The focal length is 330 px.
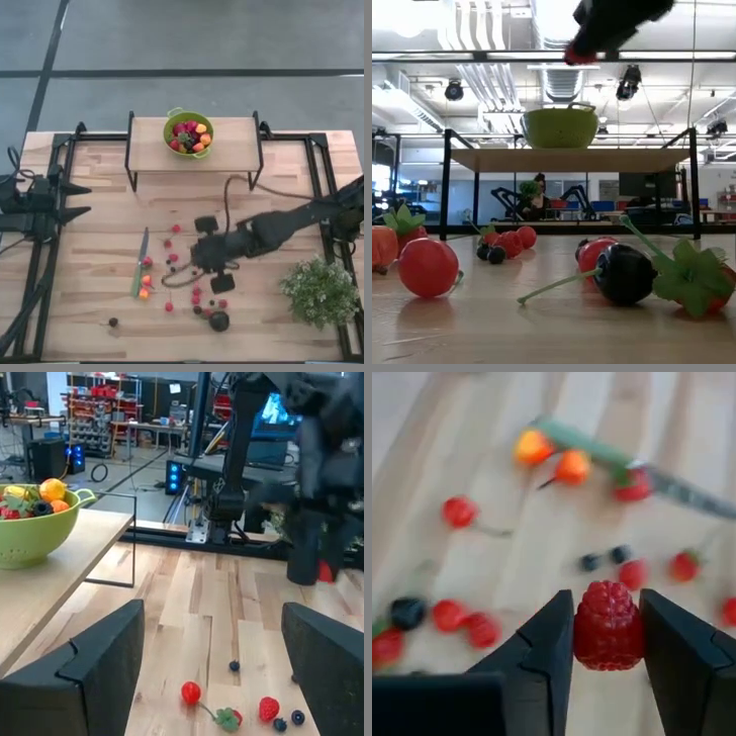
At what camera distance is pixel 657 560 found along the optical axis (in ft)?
0.93

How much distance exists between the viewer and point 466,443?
30.1 centimetres

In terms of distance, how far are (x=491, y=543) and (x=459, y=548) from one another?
0.084ft

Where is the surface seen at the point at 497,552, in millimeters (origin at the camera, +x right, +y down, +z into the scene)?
(-45, -1, 274)

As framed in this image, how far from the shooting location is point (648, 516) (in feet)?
0.96

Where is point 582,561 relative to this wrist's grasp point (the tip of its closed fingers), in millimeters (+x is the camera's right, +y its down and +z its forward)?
(4, -12, 161)

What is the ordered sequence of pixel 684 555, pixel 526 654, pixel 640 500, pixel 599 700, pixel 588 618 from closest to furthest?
1. pixel 526 654
2. pixel 588 618
3. pixel 599 700
4. pixel 684 555
5. pixel 640 500

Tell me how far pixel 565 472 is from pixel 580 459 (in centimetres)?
1.6

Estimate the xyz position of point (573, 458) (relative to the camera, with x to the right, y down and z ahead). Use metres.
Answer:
(0.017, -0.080, 0.277)

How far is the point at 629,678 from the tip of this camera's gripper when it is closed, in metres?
0.17

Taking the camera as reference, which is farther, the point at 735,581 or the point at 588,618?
the point at 735,581

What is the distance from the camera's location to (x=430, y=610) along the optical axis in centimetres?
25.7

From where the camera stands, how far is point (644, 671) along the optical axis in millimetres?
255

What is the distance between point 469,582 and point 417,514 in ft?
0.24

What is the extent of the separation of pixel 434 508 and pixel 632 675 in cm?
20.9

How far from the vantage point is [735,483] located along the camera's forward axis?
1.020 feet

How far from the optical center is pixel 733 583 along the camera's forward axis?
0.28 m

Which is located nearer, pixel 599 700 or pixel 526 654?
pixel 526 654

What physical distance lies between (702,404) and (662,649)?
33.8 centimetres

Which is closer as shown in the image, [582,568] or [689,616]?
[689,616]

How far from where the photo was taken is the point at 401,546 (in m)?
0.27

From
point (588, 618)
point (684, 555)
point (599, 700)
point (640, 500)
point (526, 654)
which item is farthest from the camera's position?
point (640, 500)

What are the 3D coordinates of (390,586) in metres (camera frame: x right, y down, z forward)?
(-0.123, 0.024, 0.260)

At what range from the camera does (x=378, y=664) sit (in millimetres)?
235

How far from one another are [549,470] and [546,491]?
21mm

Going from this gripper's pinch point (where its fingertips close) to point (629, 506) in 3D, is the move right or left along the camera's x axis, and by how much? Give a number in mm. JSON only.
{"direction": "right", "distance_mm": 49}

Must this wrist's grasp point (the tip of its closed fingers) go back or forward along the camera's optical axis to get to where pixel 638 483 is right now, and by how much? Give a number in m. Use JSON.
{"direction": "forward", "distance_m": 0.165}
